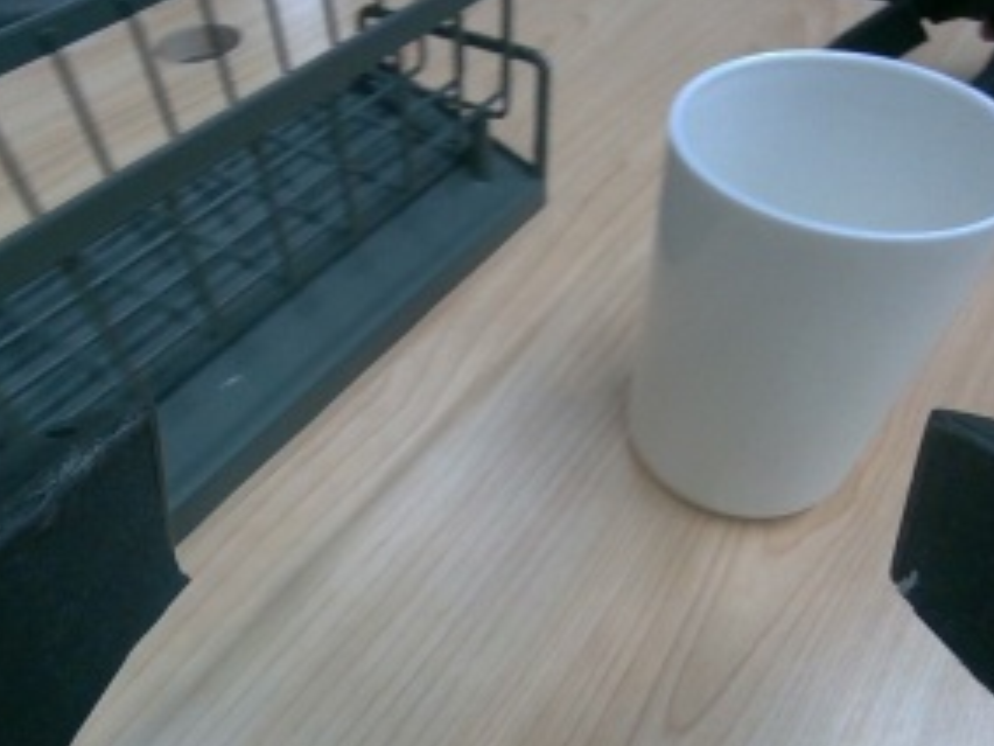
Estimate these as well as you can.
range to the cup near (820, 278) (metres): 0.146
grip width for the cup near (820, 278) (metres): 0.068
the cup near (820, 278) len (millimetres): 117
